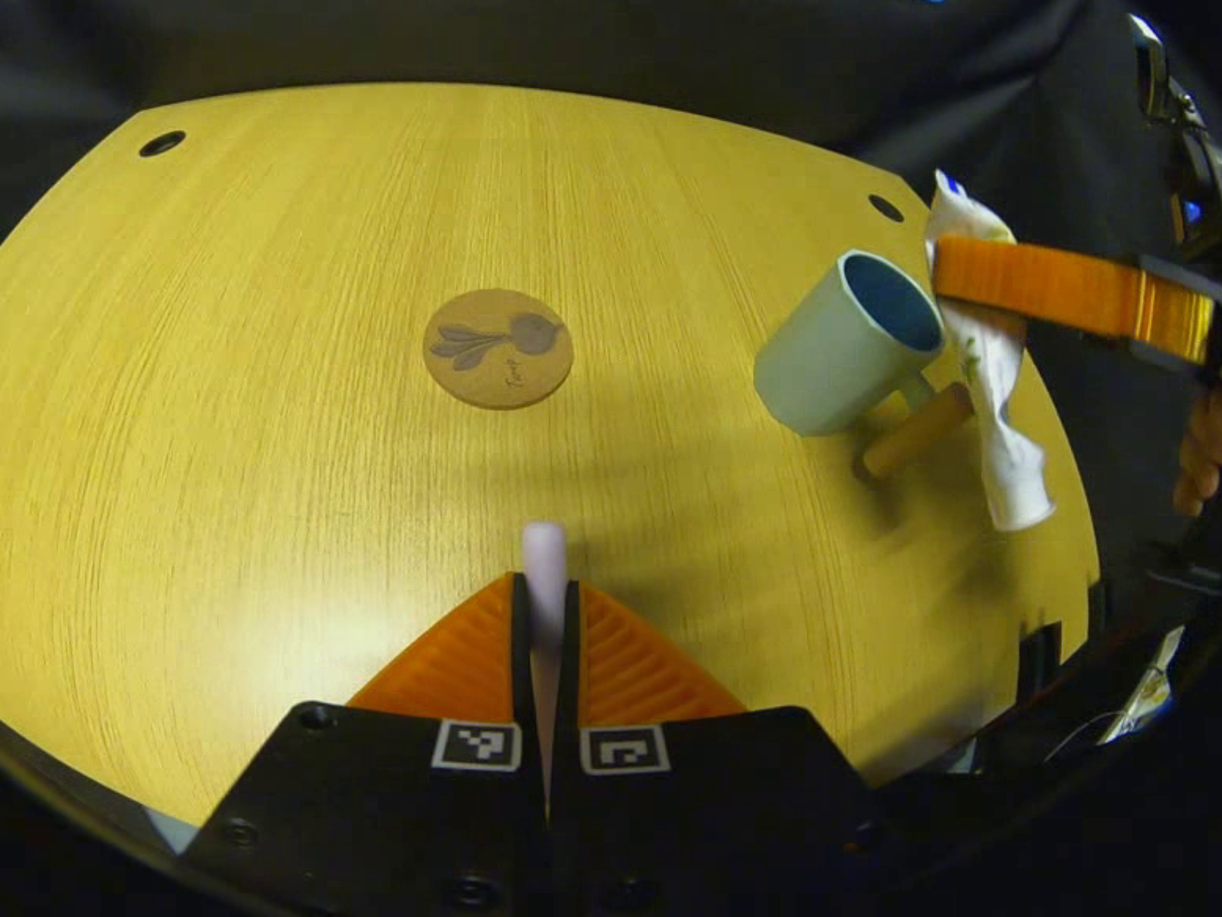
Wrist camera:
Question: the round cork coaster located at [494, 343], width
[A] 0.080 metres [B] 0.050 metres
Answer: A

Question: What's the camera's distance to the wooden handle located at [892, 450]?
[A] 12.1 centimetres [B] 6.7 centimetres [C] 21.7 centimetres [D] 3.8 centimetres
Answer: C

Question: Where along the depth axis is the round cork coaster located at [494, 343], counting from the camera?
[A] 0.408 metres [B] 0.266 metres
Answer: B

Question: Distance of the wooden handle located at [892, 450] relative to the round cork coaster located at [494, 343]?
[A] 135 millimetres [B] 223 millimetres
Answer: B

